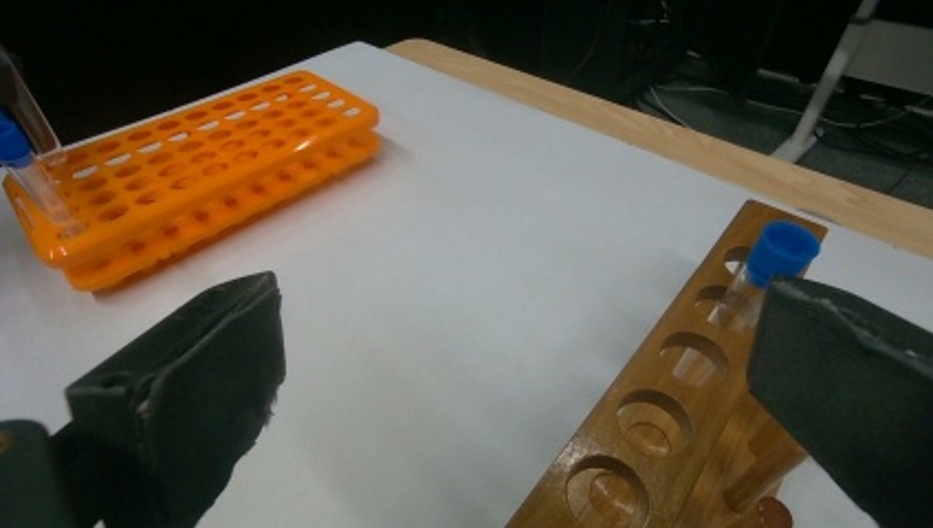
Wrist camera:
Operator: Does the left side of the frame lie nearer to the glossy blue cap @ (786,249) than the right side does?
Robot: No.
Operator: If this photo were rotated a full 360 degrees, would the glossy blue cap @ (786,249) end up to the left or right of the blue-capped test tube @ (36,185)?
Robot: Right.
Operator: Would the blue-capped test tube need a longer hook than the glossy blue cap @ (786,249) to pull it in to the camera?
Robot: Yes.
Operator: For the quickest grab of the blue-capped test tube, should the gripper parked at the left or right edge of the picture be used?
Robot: Left.
